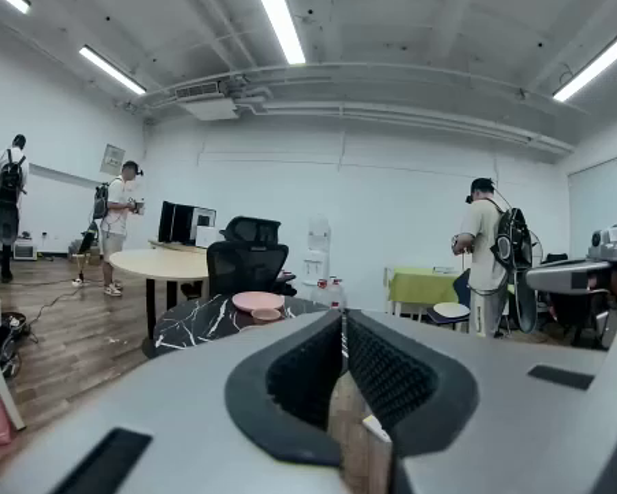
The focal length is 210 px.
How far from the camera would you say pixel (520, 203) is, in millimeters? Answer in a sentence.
In this image, the depth of pixel (520, 203) is roughly 2173 millimeters.

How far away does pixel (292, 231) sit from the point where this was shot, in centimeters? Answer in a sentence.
In camera coordinates, pixel (292, 231) has a depth of 294.2 centimeters.

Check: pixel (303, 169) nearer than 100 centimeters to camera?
no

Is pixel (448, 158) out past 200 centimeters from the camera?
yes

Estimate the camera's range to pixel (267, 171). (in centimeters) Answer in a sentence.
Relative to the camera, pixel (267, 171) sits at a depth of 302.1 centimeters.

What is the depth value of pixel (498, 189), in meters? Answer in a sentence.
From where the picture was taken, pixel (498, 189) is about 2.254 meters away.

